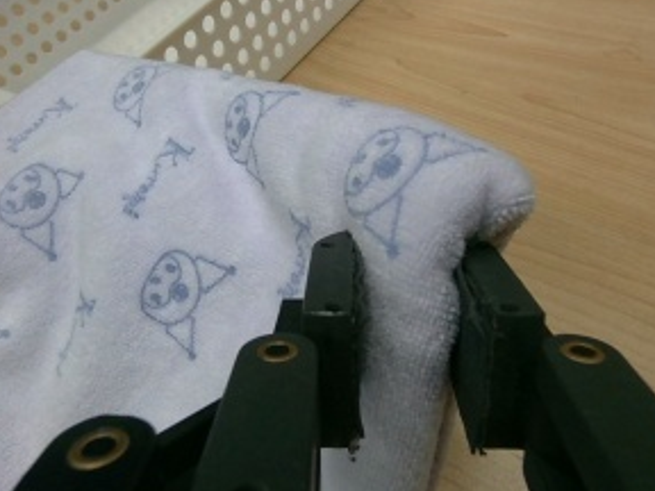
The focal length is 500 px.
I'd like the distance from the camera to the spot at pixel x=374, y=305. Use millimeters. The depth is 92 millimeters.
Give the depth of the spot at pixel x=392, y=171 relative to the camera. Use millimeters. 95 millimeters or so.
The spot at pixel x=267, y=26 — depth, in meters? Somewhere near 0.306 meters.
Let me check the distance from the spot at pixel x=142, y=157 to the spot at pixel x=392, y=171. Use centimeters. About 8.5 centimeters, straight-line.
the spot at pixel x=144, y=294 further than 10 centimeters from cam Yes.
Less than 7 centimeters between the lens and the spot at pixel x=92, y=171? No.
